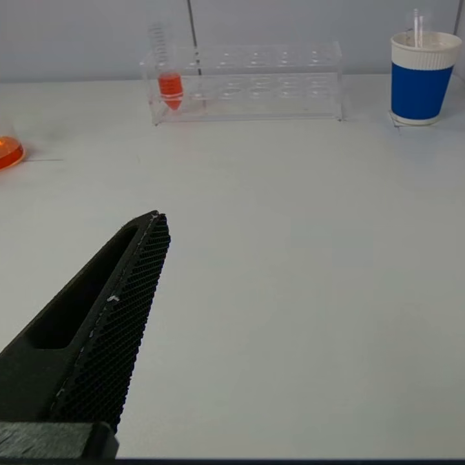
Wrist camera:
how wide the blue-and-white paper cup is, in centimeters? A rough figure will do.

About 6 centimeters.

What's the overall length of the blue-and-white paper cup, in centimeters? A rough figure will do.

About 11 centimeters.

